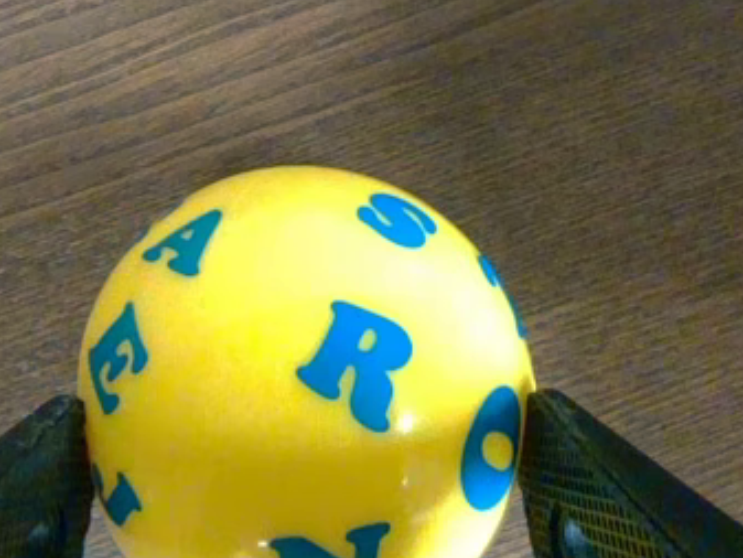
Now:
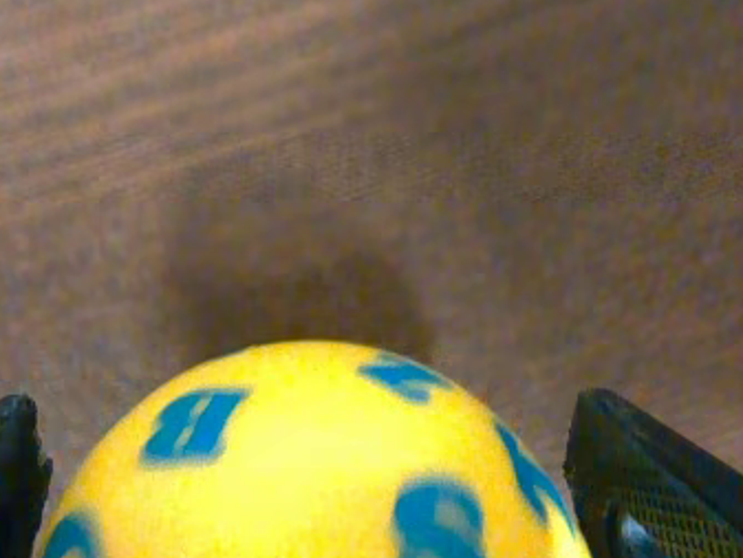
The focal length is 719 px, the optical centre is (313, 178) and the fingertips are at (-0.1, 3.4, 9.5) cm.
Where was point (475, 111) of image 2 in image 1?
[471, 97]
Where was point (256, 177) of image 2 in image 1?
[277, 160]
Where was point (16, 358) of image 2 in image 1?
[70, 323]
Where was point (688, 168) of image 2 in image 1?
[661, 143]
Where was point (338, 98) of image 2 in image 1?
[348, 89]
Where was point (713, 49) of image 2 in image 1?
[682, 37]
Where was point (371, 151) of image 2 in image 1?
[378, 134]
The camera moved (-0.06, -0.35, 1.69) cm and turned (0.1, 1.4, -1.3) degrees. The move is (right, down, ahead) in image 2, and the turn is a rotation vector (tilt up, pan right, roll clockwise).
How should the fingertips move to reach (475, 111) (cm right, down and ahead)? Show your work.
Same point in image 1: (471, 97)
Lens distortion: small
Corrected for the turn = (471, 97) rotated by (-0.1, -1.4, 1.3) degrees = (454, 102)
Shift in x = 454 - 475 = -21 px
Pixels from centre = 454 - 313 = 141 px
Depth = (focal length * move right - pixels from centre * move ahead) / shift = (719 * (-0.06) - 141 * 1.69) / (-21) = (-43.14 - 238.29) / (-21) = -281.43 / (-21) = 13.4 cm
Right of the camera = (x - centre x) * depth / focal length = (475 - 313) * 13.4 / 719 = 3.0 cm
Down from the camera = (y - centre y) * depth / focal length = (111 - 178) * 13.4 / 719 = -1.2 cm
Offset = (right, down, depth) - fingertips = (3.0, -1.2, 13.4) - (-0.1, 3.4, 9.5) = (3.1, -4.6, 3.9) cm
Between the fingers? no
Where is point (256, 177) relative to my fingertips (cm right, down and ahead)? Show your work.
Same point in image 1: (277, 160)
Lens distortion: small
Corrected for the turn = (277, 160) rotated by (-0.1, -1.4, 1.3) degrees = (260, 160)
Shift in y = 160 - 177 = -17 px
Pixels from centre = 160 - 178 = -18 px
Depth = (focal length * move down - pixels from centre * move ahead) / shift = (719 * (-0.35) - (-18) * 1.69) / (-17) = (-251.65 - (-30.42)) / (-17) = -221.23 / (-17) = 13.0 cm
Right of the camera = (x - centre x) * depth / focal length = (256 - 313) * 13.0 / 719 = -1.0 cm
Down from the camera = (y - centre y) * depth / focal length = (177 - 178) * 13.0 / 719 = 0.0 cm
Offset = (right, down, depth) - fingertips = (-1.0, 0.0, 13.0) - (-0.1, 3.4, 9.5) = (-0.9, -3.4, 3.5) cm
Between the fingers? no
